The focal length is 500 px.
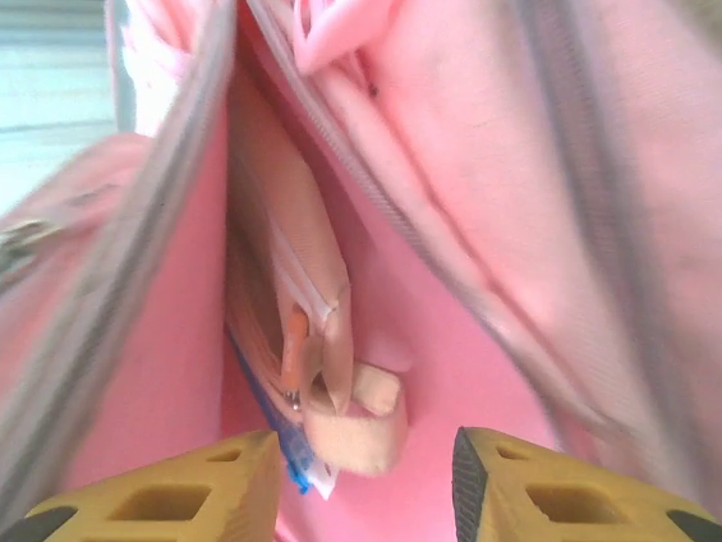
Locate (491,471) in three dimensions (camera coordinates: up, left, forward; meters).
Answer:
(-0.029, -0.019, 0.073)

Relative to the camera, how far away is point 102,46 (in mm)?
665

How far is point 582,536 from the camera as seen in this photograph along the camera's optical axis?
0.192 ft

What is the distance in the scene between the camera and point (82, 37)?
2.138 feet

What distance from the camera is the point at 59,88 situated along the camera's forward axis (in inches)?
25.33

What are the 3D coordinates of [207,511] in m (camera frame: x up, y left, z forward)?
(-0.030, 0.019, 0.064)

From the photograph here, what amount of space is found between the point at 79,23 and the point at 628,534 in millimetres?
783

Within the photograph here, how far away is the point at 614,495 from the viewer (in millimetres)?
67

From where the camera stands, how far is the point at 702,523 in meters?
0.060

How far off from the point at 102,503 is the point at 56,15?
0.746 m

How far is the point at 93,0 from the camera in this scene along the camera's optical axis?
640 millimetres

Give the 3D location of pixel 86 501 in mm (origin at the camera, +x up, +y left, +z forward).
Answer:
(-30, 36, 65)

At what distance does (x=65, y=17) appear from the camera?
2.072ft

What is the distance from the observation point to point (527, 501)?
6.5 cm

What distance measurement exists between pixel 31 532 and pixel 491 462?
61 millimetres
